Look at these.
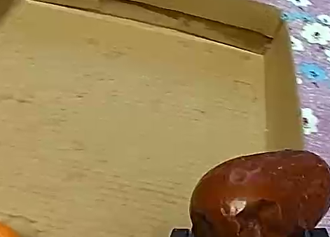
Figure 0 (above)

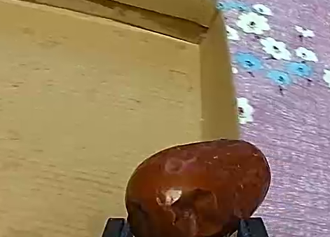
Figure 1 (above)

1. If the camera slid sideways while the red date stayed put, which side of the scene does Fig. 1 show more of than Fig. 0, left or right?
right
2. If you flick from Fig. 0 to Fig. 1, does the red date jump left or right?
left
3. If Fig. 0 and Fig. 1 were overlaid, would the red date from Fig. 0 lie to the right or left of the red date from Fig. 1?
right
